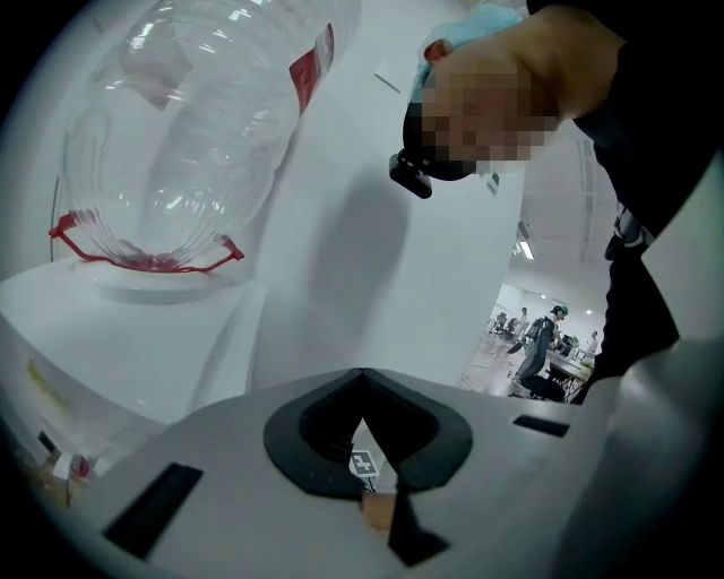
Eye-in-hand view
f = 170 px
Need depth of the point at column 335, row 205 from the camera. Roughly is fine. Approximately 323 millimeters.
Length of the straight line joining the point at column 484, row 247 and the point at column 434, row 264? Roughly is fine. approx 316 millimeters
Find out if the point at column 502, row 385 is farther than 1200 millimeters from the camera Yes.
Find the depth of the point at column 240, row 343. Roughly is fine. About 128 millimeters from the camera.
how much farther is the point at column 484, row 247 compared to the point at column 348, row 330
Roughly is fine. 182 millimeters more distance.
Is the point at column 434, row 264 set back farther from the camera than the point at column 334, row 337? Yes.
